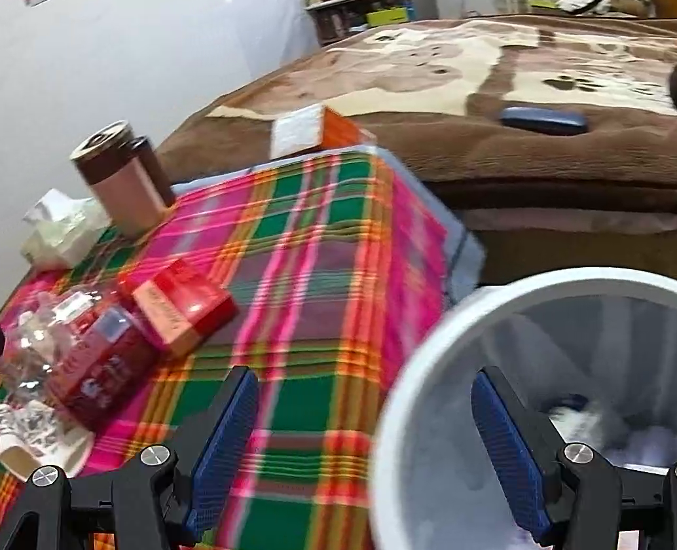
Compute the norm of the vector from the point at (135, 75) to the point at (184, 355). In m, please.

1.558 meters

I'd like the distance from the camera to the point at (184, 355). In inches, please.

10.8 inches

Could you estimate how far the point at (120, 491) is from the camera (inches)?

2.4 inches

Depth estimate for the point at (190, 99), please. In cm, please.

161.2 centimeters

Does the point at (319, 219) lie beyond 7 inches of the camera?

Yep

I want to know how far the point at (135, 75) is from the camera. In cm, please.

135.1 centimeters

